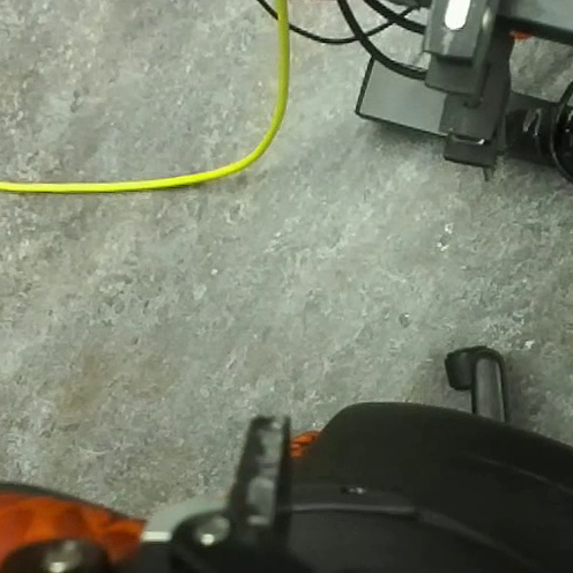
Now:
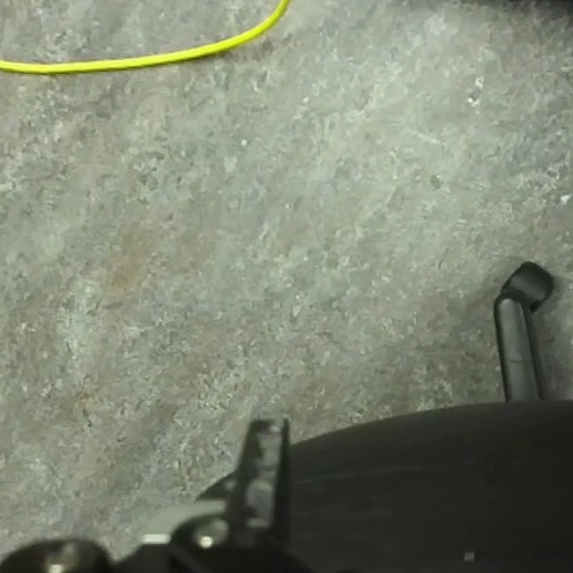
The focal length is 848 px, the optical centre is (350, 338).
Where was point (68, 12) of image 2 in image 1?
[42, 133]
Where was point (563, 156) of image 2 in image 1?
[527, 303]
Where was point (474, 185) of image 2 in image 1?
[441, 326]
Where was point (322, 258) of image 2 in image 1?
[289, 389]
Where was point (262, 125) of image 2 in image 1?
[234, 256]
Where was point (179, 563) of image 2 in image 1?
on the gripper
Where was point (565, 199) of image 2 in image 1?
[529, 344]
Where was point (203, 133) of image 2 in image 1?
[174, 260]
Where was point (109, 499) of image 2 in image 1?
out of view
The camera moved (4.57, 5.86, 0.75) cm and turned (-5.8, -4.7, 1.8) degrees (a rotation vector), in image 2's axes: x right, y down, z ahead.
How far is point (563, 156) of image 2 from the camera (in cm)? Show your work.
Same point in image 1: (527, 303)
Lens distortion: small
Without the rotation = (527, 303) rotated by (5.8, 4.7, -1.8) degrees = (601, 208)
Parallax in y = 208 - 156 = 52 px
Pixels from centre = 208 - 338 = -130 px
Depth = (focal length × move down - pixels from centre × move ahead) / parallax = (848 × 5.86 - (-130) × 0.75) / 52 = (4969.28 - (-97.5)) / 52 = 5066.78 / 52 = 97.4 cm
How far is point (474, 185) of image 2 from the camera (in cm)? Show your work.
Same point in image 1: (441, 326)
Lens distortion: small
Without the rotation = (441, 326) rotated by (5.8, 4.7, -1.8) degrees = (511, 235)
Parallax in y = 235 - 185 = 50 px
Pixels from centre = 235 - 338 = -103 px
Depth = (focal length × move down - pixels from centre × move ahead) / parallax = (848 × 5.86 - (-103) × 0.75) / 50 = (4969.28 - (-77.25)) / 50 = 5046.53 / 50 = 100.9 cm
